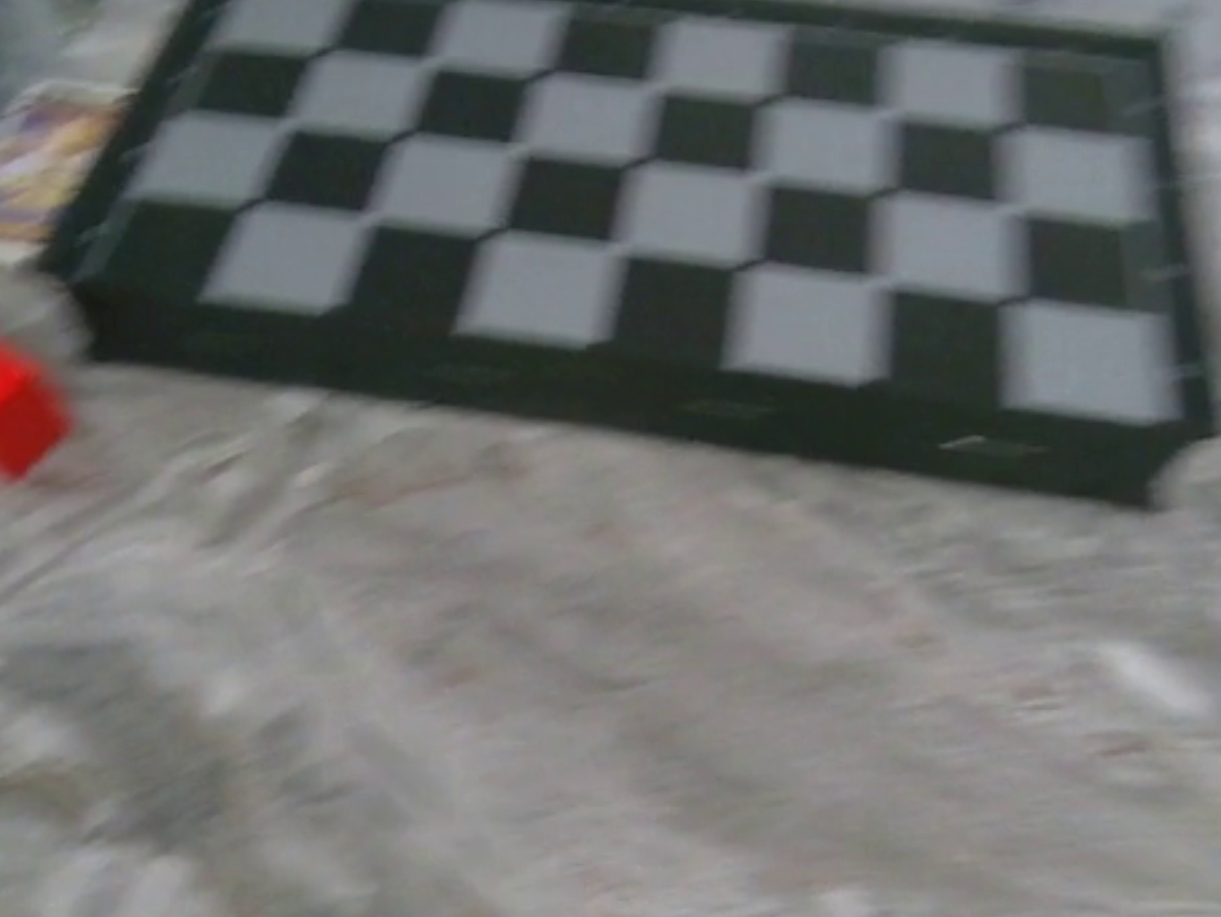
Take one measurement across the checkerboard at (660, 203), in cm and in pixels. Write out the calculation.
Actual span ≈ 34.7 cm
Edge pixels: (122, 129), (1190, 276)
Apparent span = √((1190 - 122)² + (276 - 129)²) = 1078 px
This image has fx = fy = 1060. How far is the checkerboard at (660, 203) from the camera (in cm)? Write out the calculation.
Distance from the camera = focal length × actual span / apparent span = 1060 × 34.7 / 1078 = 34.1 cm
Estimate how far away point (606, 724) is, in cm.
29.4
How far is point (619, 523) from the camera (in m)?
0.325
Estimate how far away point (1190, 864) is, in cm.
27.2
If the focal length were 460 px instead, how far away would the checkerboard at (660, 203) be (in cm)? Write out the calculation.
Distance from the camera = focal length × actual span / apparent span = 460 × 34.7 / 1078 = 14.8 cm
